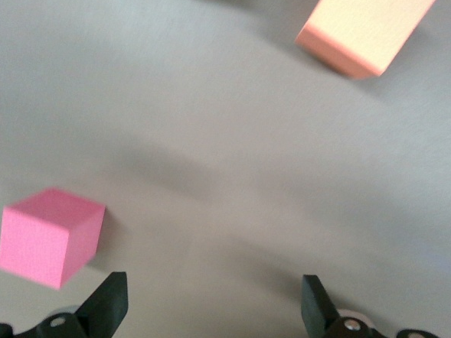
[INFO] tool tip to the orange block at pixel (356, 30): 180 millimetres
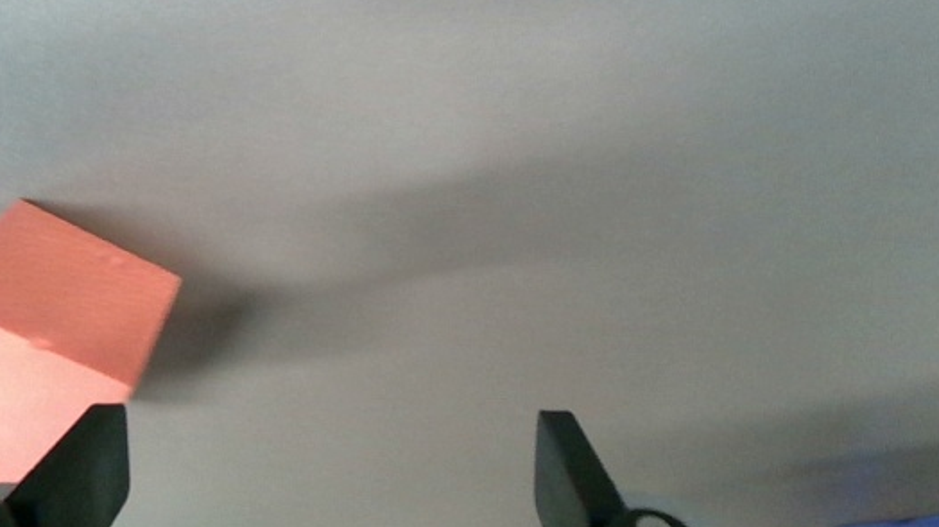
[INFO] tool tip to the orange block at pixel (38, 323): 88 millimetres
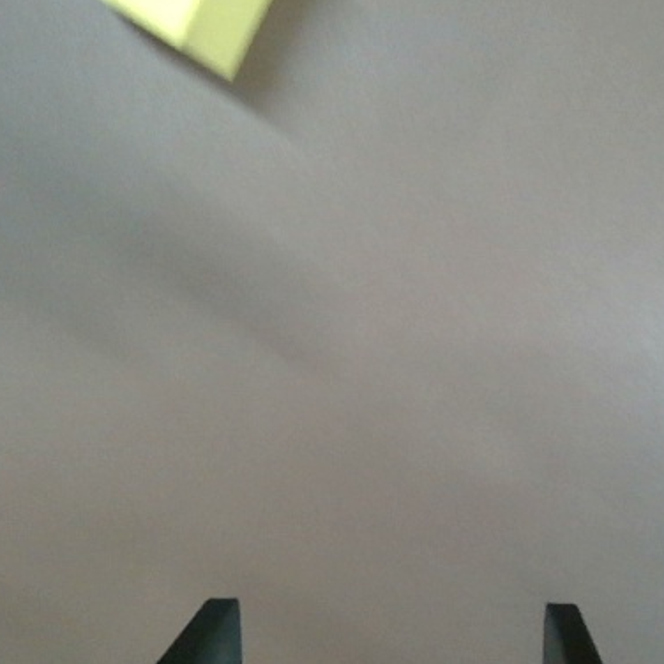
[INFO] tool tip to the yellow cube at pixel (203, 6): 218 millimetres
